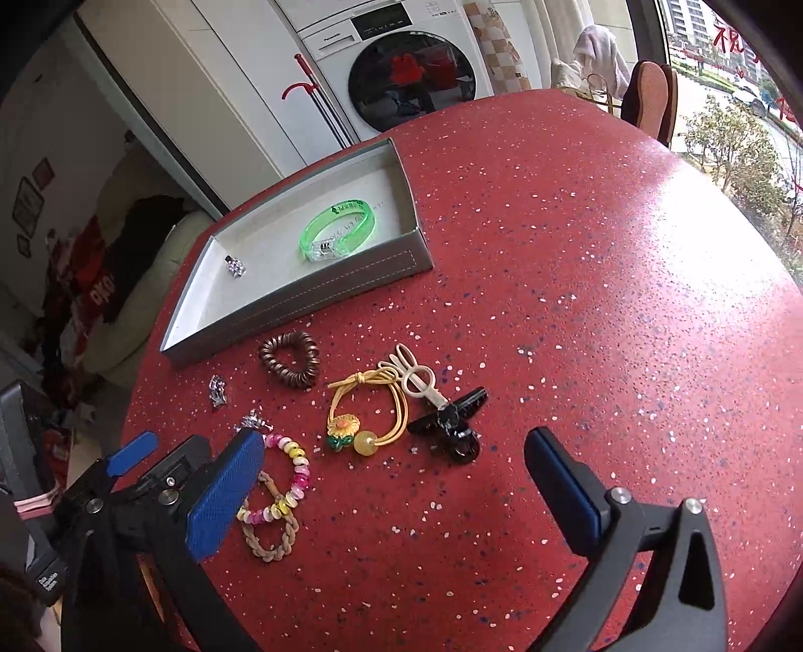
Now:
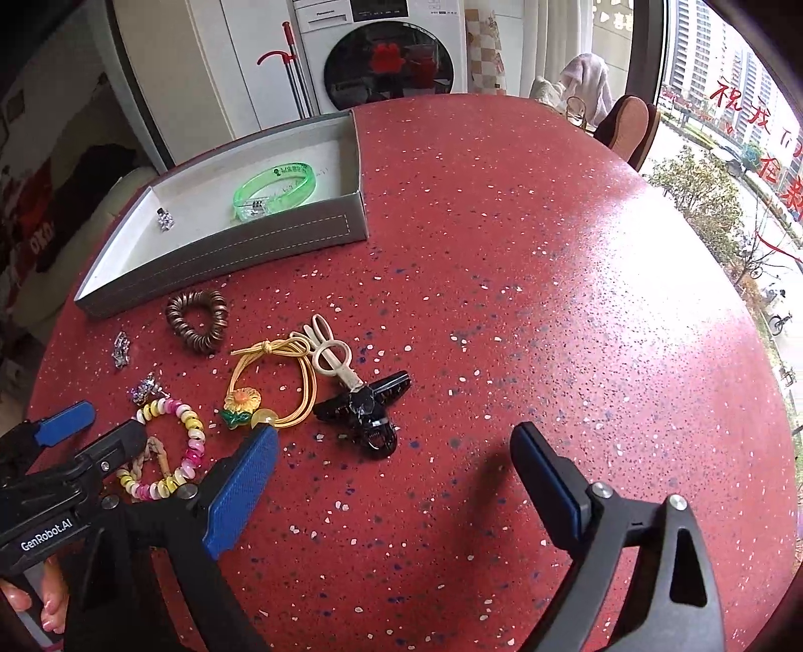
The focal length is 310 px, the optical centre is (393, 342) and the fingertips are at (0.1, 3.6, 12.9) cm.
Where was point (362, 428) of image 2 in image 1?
[450, 440]
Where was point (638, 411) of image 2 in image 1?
[688, 398]
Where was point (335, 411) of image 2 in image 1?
[425, 427]
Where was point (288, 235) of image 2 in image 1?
[361, 275]
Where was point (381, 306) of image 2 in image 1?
[455, 330]
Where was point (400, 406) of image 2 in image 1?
[480, 416]
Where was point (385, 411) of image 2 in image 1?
[468, 423]
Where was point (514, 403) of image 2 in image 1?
[576, 403]
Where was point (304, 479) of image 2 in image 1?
[402, 486]
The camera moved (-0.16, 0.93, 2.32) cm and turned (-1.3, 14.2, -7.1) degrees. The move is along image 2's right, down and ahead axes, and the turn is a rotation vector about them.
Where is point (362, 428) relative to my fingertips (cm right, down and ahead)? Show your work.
Match in image 1: (450, 440)
Lens distortion: small
With the camera's turn undone = (450, 440) rotated by (1.3, -14.2, 7.1) degrees = (361, 433)
Parallax in y = 433 - 428 = 5 px, too small to triangulate
Depth ≈ 11.2 cm
Right of the camera = (x - centre x) · depth / focal length = (362 - 393) · 11.2 / 310 = -1.1 cm
Down from the camera = (y - centre y) · depth / focal length = (428 - 342) · 11.2 / 310 = 3.1 cm
From the fingertips = (right, down, depth) - fingertips = (-1.1, 3.1, 11.2) - (0.1, 3.6, 12.9) = (-1.2, -0.5, -1.7) cm
Would closing now pinch that exact spot? yes
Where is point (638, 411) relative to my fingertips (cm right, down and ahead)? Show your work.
Match in image 1: (688, 398)
Lens distortion: too large to triangulate
Depth ≈ 11.5 cm
Right of the camera ≈ 12.1 cm
Down from the camera ≈ 3.4 cm
From the fingertips = (right, down, depth) - fingertips = (12.1, 3.4, 11.5) - (0.1, 3.6, 12.9) = (12.0, -0.2, -1.4) cm
Would closing now pinch that exact spot? no
